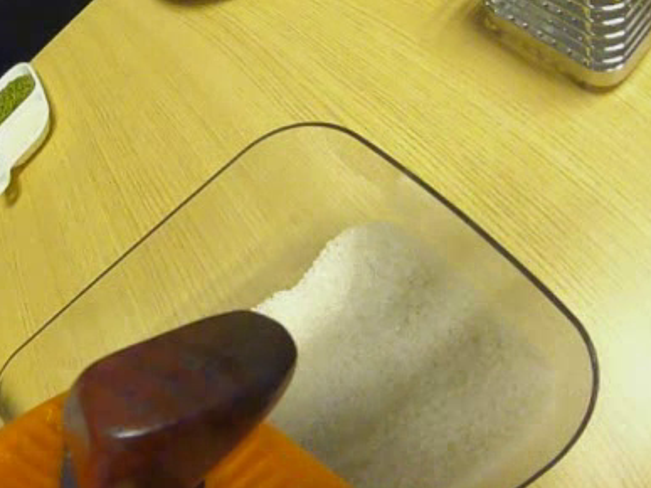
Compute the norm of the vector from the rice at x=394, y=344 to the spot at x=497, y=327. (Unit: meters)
0.051

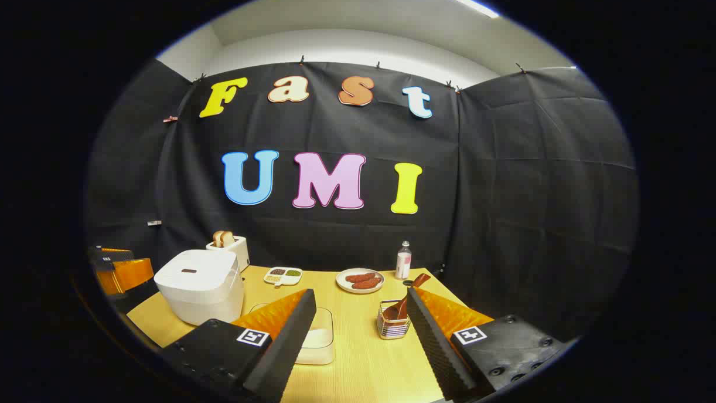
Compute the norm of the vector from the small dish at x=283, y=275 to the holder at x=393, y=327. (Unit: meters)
0.545

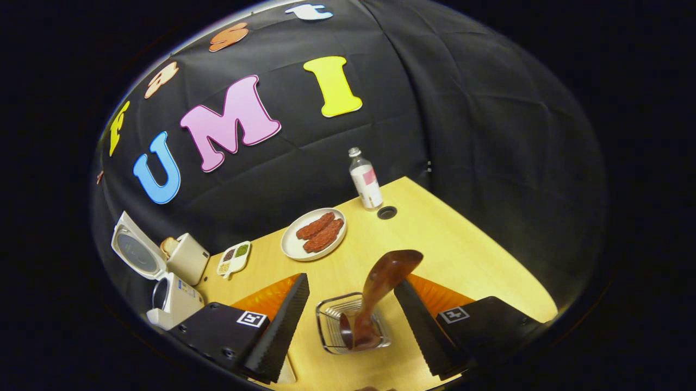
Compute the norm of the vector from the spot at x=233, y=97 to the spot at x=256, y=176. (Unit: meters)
0.367

